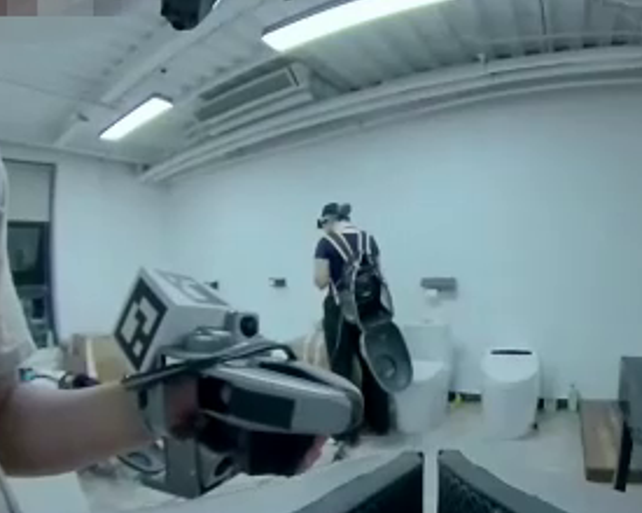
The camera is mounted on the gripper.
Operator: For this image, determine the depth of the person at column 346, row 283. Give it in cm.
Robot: about 210.7 centimeters
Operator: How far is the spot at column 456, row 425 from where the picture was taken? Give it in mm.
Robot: about 2212 millimeters
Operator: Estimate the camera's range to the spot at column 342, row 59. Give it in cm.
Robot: about 277.3 centimeters
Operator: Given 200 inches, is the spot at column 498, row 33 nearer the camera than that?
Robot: yes
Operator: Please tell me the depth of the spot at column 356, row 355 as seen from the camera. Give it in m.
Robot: about 2.201 meters
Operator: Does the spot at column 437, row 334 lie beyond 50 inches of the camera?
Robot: yes
